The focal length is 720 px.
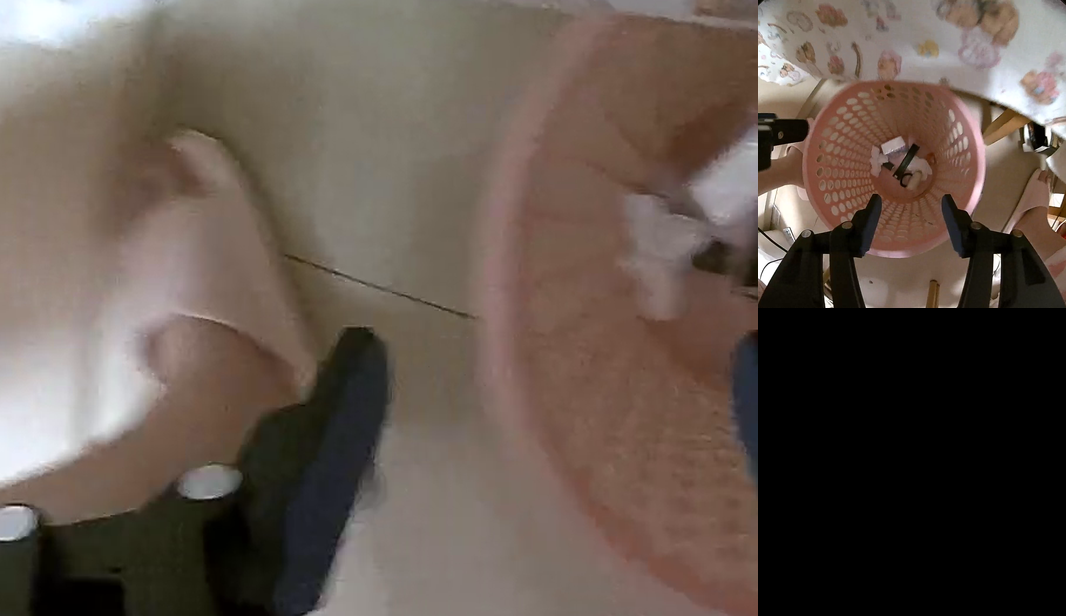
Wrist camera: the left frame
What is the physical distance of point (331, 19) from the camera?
425 mm

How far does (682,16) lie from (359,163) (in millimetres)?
319

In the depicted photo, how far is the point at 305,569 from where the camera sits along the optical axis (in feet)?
0.279

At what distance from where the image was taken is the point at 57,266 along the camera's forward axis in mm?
432

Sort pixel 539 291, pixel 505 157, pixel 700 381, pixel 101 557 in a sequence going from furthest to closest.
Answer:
pixel 700 381 → pixel 539 291 → pixel 505 157 → pixel 101 557

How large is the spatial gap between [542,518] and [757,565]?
225 mm

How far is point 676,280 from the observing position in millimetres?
373

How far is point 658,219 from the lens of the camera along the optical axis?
1.179ft

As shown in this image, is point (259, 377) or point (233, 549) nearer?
point (233, 549)

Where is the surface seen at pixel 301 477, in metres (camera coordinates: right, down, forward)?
(-0.010, 0.022, 0.090)

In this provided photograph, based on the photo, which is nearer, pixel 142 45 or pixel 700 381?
pixel 700 381

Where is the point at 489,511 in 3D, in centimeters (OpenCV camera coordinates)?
(6.5, 13.1, 44.7)

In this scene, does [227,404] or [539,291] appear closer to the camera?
[539,291]

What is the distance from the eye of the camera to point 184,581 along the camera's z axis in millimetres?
74

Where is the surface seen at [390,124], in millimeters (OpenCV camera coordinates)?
(5, -109, 421)

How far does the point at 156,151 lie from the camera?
462 mm

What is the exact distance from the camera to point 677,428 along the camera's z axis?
30.0 centimetres

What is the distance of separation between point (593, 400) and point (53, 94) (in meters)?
0.334

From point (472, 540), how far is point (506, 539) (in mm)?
22

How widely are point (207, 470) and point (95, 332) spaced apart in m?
0.423

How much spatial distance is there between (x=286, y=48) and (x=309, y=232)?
0.117 meters

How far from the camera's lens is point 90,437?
0.503 meters

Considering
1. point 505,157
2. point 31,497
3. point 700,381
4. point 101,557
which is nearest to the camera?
point 101,557
